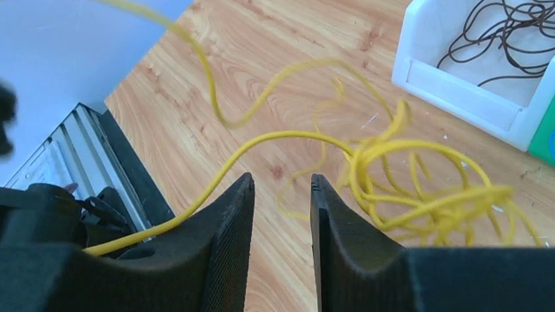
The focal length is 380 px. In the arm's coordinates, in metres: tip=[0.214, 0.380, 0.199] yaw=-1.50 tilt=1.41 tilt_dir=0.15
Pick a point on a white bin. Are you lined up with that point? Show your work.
White bin: at (504, 106)
Going straight down, the gripper lands at: (397, 268)
Error right in the image ~ 0.098 m
Error up in the image ~ 0.092 m
Image right, in the arm's axes = (cos(yaw), sin(yaw)) = (cos(-1.50), sin(-1.50)) = (0.071, -0.997)
Image up, in the arm's axes = (-sin(yaw), cos(yaw)) = (0.997, 0.071)
Move = error right * image right + error up * image up = 0.098 * (0.071, -0.997) + 0.092 * (0.997, 0.071) = (0.099, -0.091) m
Target = tip + move = (0.214, 0.380) + (0.099, -0.091) = (0.313, 0.289) m
Length of the move = sqrt(0.099**2 + (-0.091)**2) = 0.134 m
Lined up (within 0.02 m)? 0.134 >= 0.02, so no
